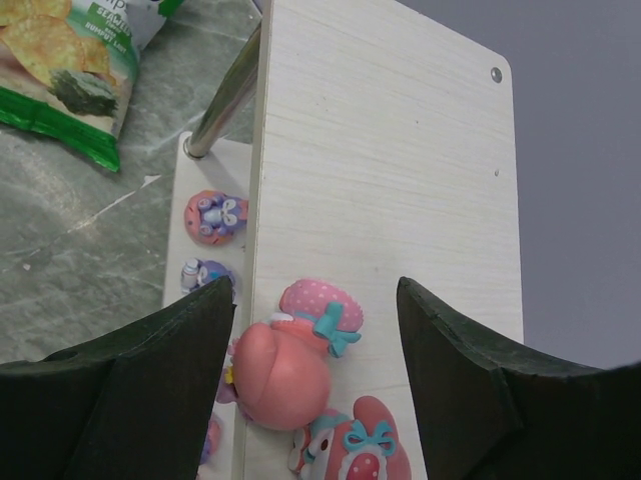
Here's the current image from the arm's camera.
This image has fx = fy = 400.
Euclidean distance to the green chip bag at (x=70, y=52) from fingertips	40.8 cm
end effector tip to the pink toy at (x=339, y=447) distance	6.2 cm
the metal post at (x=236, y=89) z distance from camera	31.0 cm
